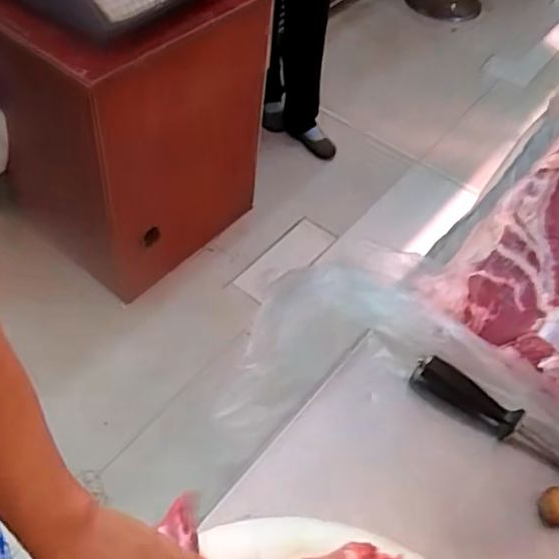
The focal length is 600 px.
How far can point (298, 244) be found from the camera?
1.977 meters

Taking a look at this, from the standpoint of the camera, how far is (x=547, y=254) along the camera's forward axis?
0.845 meters

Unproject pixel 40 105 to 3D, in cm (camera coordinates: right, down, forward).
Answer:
(-53.0, -38.6, 130.1)

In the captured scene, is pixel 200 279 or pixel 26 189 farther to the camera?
pixel 200 279

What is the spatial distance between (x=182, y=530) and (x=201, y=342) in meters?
1.177

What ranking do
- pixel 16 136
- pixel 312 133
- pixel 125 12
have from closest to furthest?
pixel 125 12, pixel 16 136, pixel 312 133

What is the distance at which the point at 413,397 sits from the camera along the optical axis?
0.762 meters

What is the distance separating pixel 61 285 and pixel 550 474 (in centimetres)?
138.9

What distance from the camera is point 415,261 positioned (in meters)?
0.849

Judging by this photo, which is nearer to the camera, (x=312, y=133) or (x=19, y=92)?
(x=19, y=92)

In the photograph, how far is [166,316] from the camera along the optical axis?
67.73 inches

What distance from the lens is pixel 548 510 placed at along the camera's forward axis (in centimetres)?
67.1

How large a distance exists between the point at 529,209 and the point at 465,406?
0.319 meters

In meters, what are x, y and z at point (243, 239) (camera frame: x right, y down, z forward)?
(-0.124, -0.137, 2.019)

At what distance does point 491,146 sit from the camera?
2.615 metres

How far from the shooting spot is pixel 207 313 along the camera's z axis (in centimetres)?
171.8

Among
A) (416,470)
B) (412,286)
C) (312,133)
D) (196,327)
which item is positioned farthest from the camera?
(312,133)

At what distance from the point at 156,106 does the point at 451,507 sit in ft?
3.030

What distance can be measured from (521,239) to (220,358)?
98.1 cm

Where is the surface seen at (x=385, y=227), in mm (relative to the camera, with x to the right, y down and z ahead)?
(359, -178, 2039)

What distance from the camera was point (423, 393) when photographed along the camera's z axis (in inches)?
30.33

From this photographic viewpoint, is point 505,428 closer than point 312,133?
Yes

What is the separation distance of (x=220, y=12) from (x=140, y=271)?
74.4 cm
